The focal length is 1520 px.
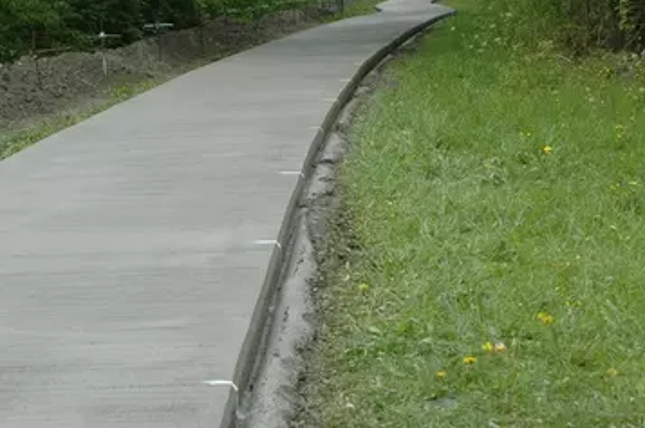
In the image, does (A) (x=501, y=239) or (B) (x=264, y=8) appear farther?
(B) (x=264, y=8)

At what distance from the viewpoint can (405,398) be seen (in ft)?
20.4

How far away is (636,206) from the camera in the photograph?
10000mm

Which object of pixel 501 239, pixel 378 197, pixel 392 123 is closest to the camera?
pixel 501 239

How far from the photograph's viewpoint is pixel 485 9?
3387 cm

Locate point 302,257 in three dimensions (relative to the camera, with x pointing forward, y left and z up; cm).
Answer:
(898, 12, -25)

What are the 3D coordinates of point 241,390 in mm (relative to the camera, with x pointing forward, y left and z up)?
(6282, 336, -728)

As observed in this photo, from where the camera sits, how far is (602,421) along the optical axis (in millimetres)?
5825

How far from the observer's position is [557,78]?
730 inches

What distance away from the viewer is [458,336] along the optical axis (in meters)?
7.00

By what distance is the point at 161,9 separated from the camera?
101 feet

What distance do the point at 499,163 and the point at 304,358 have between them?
5.33m

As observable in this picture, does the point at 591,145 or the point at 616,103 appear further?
the point at 616,103

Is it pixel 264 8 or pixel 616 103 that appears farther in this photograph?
pixel 264 8

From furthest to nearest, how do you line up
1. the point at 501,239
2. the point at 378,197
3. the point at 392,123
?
the point at 392,123 → the point at 378,197 → the point at 501,239

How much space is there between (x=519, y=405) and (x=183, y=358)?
4.56ft

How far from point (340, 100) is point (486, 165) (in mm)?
5922

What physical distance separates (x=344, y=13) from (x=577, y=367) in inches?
1730

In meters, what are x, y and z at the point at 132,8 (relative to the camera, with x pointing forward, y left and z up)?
(28.72, 3.63, 3.94)

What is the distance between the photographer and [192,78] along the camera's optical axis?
20.8 m

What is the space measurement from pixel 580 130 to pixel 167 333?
7420 millimetres

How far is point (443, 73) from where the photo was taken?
69.3ft

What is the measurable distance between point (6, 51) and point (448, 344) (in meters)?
16.1
